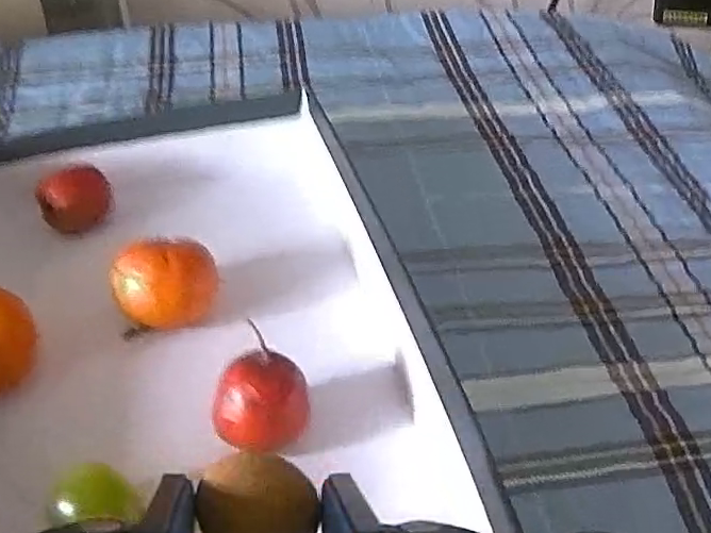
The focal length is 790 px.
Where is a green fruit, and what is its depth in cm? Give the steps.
Pixel: (88, 493)
Endpoints: (52, 495), (134, 491)
Apparent span = √((134 - 52)² + (495 - 491)²) = 82 px
Actual span ≈ 2.4 cm
Depth = focal length × actual span / apparent span = 790 × 2.4 / 82 = 23.1 cm
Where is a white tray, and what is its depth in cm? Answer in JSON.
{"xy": [260, 190], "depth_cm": 37.7}
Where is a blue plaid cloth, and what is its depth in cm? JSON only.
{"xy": [679, 368], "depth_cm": 26.2}
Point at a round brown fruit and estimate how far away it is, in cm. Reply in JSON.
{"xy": [253, 502], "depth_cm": 13.1}
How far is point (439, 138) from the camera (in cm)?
41.0
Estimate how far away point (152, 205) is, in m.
0.379
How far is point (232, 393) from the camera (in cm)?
24.2
